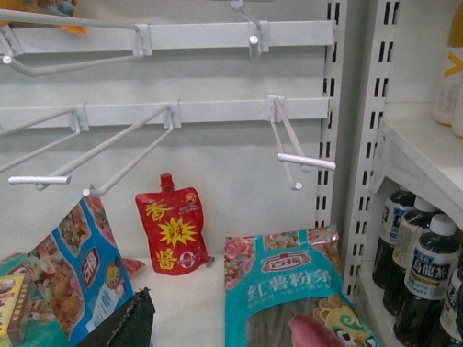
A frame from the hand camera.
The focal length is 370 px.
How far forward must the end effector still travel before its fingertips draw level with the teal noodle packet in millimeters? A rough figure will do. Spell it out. two hundred thirty-eight millimetres
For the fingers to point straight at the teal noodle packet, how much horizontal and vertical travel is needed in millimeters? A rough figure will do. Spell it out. thirty-eight millimetres right / two hundred seventy millimetres down
